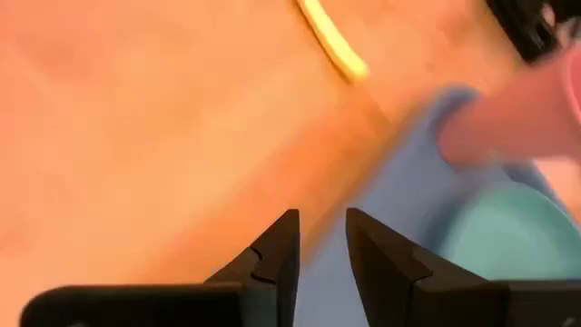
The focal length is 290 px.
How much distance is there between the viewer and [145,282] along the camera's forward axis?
0.160 metres

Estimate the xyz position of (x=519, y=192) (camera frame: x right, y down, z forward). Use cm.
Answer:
(21.9, 2.4, 28.1)

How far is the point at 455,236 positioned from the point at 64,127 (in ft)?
0.966

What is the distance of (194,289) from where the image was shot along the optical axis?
0.118ft

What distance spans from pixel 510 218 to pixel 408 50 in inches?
7.79

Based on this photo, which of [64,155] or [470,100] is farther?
[470,100]

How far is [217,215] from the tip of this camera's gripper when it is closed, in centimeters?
9.5

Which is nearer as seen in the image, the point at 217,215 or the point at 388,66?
the point at 217,215

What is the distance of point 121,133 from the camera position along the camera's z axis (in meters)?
0.170

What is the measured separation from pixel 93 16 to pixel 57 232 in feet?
0.419

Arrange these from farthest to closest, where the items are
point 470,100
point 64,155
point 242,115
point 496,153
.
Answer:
point 470,100 > point 496,153 > point 242,115 > point 64,155

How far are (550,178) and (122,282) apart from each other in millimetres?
490

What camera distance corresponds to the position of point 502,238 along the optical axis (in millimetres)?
282

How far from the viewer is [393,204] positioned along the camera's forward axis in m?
0.249

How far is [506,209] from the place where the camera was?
0.284 metres

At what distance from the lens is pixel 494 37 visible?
39.7 cm

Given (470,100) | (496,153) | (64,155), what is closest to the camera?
(64,155)

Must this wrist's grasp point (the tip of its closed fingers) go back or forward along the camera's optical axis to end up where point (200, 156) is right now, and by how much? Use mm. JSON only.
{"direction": "forward", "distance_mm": 78}

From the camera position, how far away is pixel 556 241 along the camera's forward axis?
0.985 feet

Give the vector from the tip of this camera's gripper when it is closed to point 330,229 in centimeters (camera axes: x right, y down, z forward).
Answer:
(1.8, 2.7, 10.8)

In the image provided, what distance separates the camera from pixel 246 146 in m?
0.203

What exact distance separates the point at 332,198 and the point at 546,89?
0.170 metres

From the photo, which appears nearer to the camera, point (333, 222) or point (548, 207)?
point (333, 222)

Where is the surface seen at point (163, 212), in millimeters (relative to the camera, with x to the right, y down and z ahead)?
(-75, 27, 171)

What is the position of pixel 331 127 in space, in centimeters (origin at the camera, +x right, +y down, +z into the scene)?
(3.2, -3.2, 23.9)

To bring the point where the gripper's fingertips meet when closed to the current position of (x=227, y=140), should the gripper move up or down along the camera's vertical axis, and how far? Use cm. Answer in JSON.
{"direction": "up", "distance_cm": 3.7}

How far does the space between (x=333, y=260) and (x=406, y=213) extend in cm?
8.4
